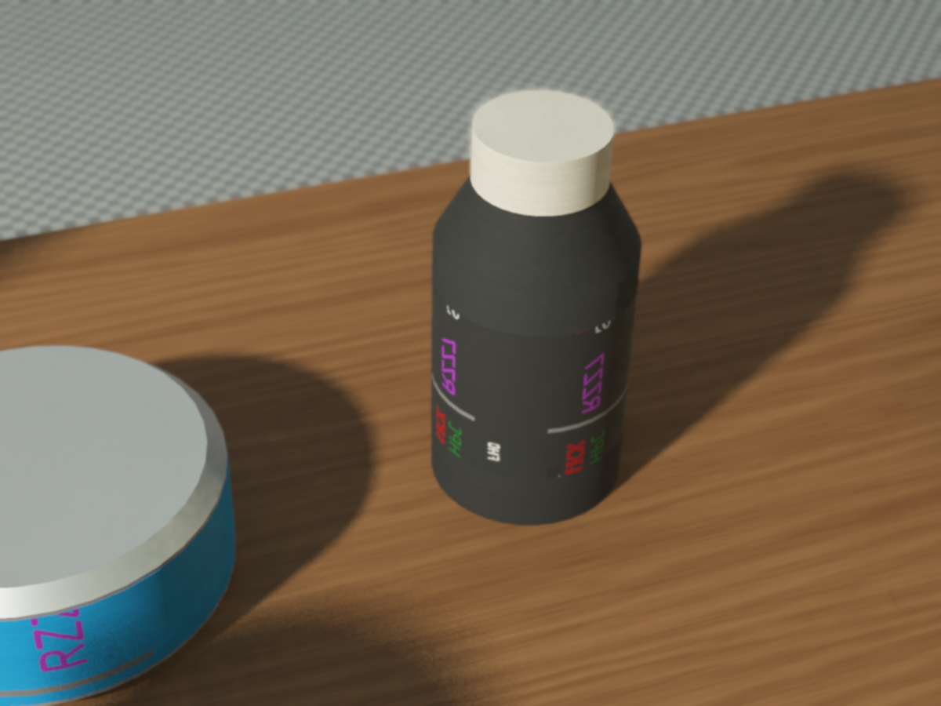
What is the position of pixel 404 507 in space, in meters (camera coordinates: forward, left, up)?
(0.392, 0.016, -0.037)

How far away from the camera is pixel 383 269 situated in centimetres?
46.8

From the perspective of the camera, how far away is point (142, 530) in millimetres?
335

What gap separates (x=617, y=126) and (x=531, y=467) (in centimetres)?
183.3

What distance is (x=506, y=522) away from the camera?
1.274 feet

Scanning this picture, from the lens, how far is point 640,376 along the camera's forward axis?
0.433 metres

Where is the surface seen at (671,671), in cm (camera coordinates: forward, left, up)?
(35.4, -4.3, -6.8)

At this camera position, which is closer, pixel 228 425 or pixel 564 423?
pixel 564 423

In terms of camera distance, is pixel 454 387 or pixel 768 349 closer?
pixel 454 387

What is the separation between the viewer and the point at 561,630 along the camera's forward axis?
36.3 cm

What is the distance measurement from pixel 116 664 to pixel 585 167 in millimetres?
141

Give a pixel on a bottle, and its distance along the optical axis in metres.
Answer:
(532, 314), 0.350 metres

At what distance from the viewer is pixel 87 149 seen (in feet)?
6.899

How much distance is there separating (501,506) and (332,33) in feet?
6.719

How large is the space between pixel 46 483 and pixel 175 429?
3.0 cm

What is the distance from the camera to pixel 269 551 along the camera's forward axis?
1.246 ft

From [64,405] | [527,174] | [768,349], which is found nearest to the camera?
[527,174]

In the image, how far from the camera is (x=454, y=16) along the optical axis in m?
2.412
